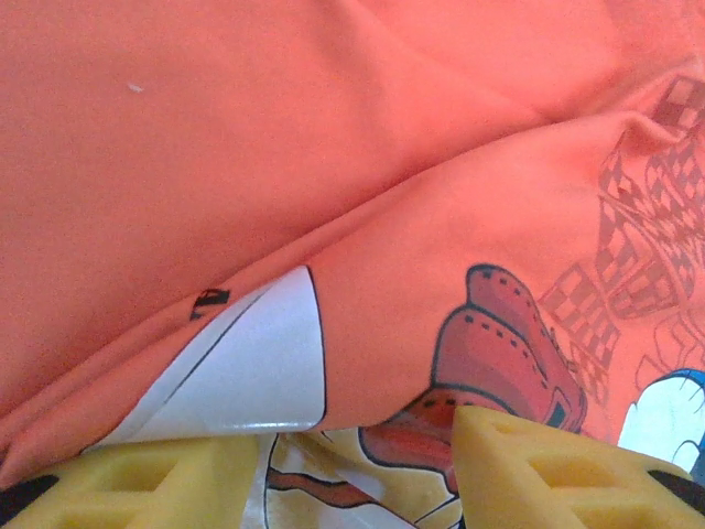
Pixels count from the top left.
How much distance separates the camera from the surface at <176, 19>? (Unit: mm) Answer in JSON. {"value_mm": 75}
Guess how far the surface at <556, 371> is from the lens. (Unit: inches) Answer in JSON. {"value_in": 4.5}
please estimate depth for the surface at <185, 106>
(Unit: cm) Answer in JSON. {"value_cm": 7.8}
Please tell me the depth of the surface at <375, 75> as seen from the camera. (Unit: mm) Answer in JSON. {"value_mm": 96}
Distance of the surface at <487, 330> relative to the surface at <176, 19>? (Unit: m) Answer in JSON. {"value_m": 0.087}
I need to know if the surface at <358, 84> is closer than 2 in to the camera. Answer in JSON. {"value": false}
